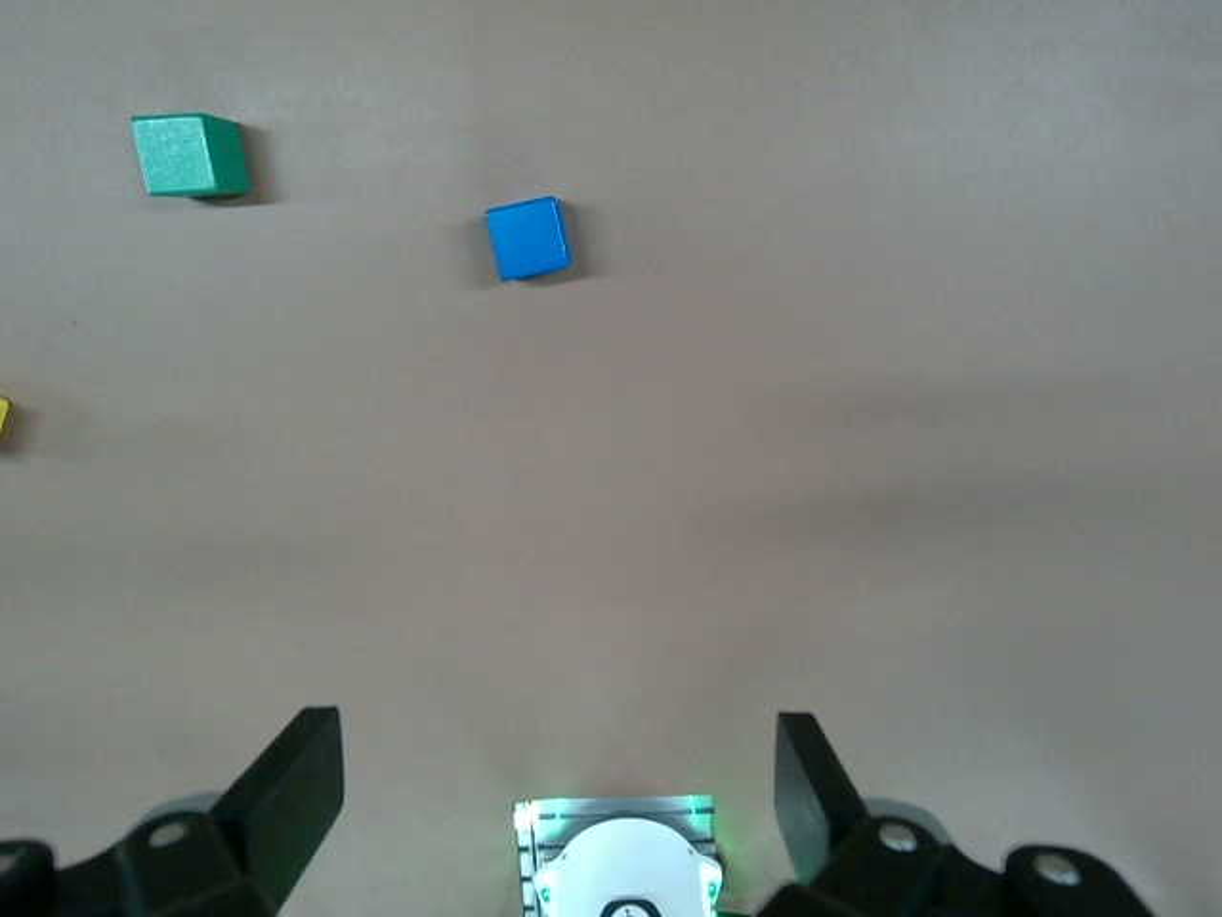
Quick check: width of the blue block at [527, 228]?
5.1 centimetres
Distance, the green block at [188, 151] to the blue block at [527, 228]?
23.1 centimetres
